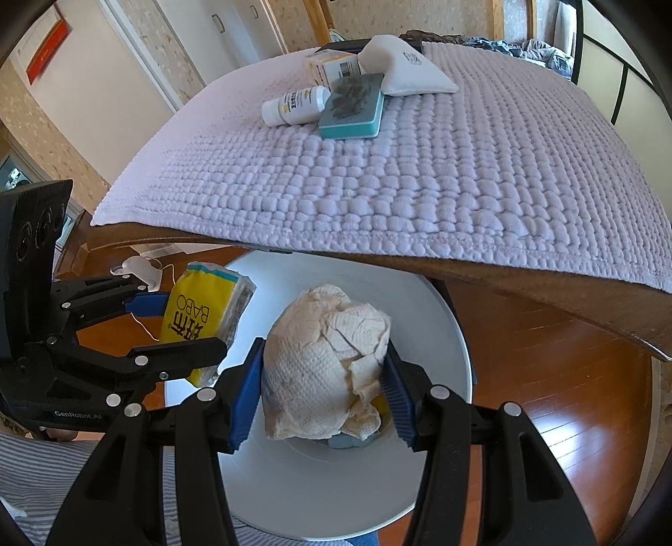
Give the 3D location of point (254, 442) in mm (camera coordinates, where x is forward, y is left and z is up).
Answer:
(257, 83, -185)

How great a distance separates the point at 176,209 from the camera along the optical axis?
19.9cm

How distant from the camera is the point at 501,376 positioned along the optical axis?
2.363 ft

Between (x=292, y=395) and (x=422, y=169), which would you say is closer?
(x=292, y=395)

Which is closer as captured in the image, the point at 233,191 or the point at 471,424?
the point at 471,424

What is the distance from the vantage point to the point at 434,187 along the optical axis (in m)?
0.138

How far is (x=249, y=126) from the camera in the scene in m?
0.233

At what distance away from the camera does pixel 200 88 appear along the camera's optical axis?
713 mm

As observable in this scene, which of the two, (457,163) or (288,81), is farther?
(288,81)

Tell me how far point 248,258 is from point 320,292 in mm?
177

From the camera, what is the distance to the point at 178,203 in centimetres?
20.3

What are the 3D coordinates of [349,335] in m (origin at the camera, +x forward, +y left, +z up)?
(0.101, -0.010, -0.020)

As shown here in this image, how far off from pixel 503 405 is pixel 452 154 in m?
0.157

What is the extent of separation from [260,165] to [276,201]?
0.176 feet

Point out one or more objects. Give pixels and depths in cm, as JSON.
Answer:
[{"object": "crumpled paper towel wad", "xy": [324, 370], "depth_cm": 9.7}, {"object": "teal-edged tin", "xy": [353, 107], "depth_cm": 16.9}, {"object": "lilac quilted mat", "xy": [378, 189], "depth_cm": 14.9}, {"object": "small carton", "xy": [332, 67], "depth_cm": 18.5}, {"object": "white pouch", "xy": [403, 72], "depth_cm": 15.9}, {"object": "white pill bottle", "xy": [294, 105], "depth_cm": 18.0}]

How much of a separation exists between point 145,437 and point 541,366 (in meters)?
1.093

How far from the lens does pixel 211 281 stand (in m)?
0.135

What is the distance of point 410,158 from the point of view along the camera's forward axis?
153 mm
